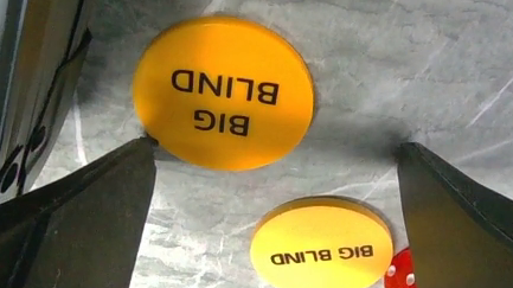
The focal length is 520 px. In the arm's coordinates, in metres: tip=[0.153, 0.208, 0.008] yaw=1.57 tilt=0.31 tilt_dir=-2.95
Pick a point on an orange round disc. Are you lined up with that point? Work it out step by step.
Orange round disc: pixel (222, 91)
Where the gripper would land: (273, 149)
Offset right in the image ≈ -0.014 m
Offset up in the image ≈ 0.021 m
Image right, in the arm's axes = (cos(yaw), sin(yaw)) = (cos(1.57), sin(1.57)) = (0.001, 1.000)
Image up, in the arm's axes = (-sin(yaw), cos(yaw)) = (-1.000, 0.001)
Move = offset right × image right + offset up × image up = -0.014 × (0.001, 1.000) + 0.021 × (-1.000, 0.001) = (-0.021, -0.014) m
New position = tip + move = (0.153, 0.208) + (-0.021, -0.014) = (0.132, 0.194) m
Length of the move = √((-0.021)² + (-0.014)²) = 0.025 m
Lined up (within 0.02 m)? 0.025 ≥ 0.02, so no
